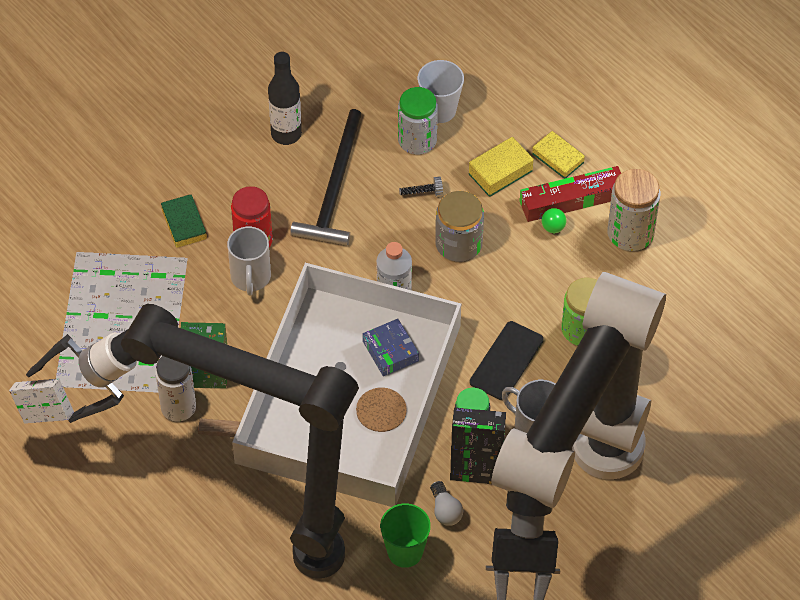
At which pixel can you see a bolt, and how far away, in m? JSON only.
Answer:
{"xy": [425, 188], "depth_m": 4.830}

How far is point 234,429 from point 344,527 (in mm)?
275

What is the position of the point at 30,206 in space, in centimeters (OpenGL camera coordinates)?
(-70.3, 17.8, -483.4)

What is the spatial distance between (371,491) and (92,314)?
652 mm

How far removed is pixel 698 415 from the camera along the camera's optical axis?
458.4 cm

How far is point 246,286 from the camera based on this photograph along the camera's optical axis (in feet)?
15.276

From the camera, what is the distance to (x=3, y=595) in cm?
438.4

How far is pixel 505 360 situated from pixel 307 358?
1.187 feet

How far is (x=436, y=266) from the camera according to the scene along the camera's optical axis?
15.618ft

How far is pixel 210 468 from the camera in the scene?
14.836 feet

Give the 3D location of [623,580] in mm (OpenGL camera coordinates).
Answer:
(387, -486, -4402)

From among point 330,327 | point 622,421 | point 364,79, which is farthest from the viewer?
point 364,79

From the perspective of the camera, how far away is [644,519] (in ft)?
14.656

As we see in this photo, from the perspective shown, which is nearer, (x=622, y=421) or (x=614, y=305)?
(x=614, y=305)

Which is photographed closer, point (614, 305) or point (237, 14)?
point (614, 305)

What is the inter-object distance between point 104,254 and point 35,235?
0.459 feet

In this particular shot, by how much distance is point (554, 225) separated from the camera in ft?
15.641

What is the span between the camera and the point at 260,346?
4.663 metres
